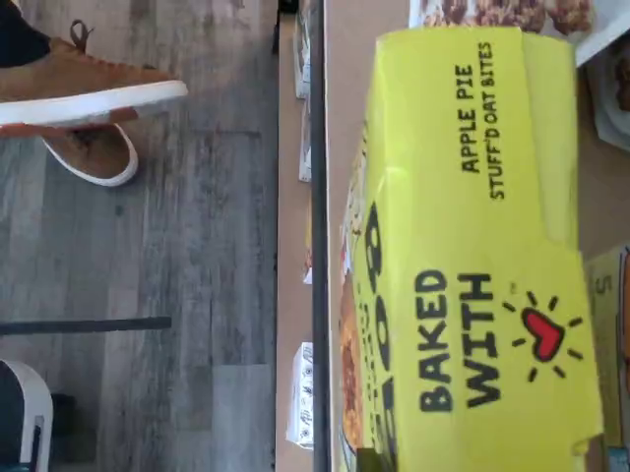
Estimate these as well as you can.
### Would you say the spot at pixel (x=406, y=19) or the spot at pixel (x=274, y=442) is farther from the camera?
Between the spot at pixel (x=406, y=19) and the spot at pixel (x=274, y=442), the greater distance from the camera belongs to the spot at pixel (x=274, y=442).

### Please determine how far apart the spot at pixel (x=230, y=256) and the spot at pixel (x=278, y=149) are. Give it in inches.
The distance separating the spot at pixel (x=230, y=256) and the spot at pixel (x=278, y=149) is roughly 8.0 in.

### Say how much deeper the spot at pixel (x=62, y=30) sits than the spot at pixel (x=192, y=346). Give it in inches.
The additional distance from the camera to the spot at pixel (x=62, y=30), beyond the spot at pixel (x=192, y=346), is 5.8 in.

